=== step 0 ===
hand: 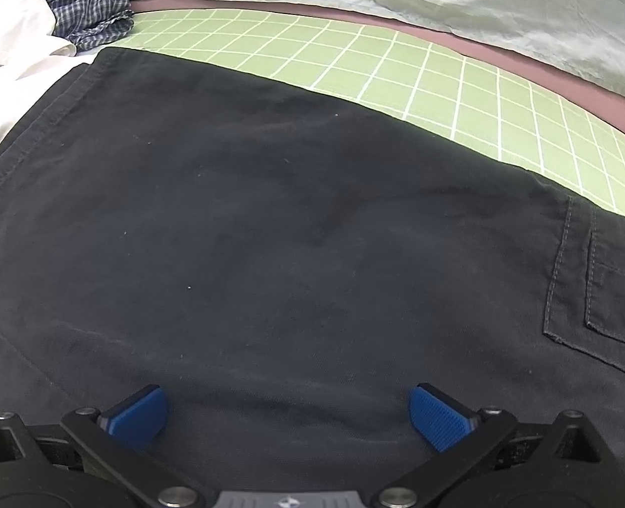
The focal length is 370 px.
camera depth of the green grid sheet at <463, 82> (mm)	311
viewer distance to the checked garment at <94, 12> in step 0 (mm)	383
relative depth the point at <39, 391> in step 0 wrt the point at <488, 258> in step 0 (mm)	-43
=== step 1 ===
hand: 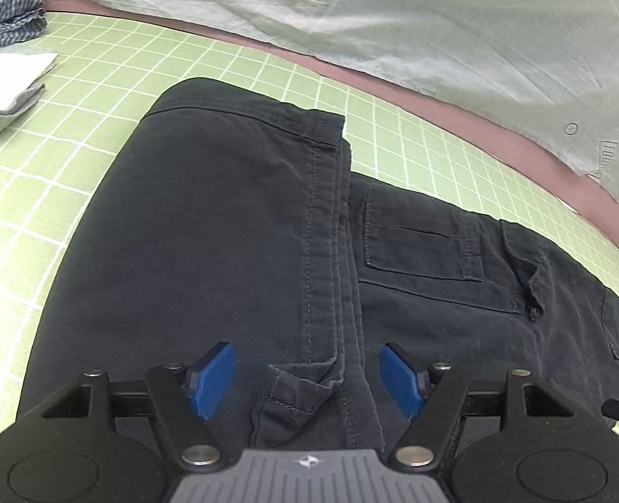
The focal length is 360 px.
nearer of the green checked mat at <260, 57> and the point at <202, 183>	point at <202, 183>
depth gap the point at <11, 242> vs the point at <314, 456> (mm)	127
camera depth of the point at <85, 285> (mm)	172
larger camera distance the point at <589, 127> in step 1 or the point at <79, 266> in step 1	point at <589, 127> in step 1
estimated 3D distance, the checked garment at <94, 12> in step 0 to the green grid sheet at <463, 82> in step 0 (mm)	487
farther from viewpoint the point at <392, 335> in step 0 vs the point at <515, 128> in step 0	point at <515, 128> in step 0
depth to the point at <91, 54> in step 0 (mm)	356
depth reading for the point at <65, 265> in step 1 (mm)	173
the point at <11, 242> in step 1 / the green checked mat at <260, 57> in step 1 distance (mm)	368
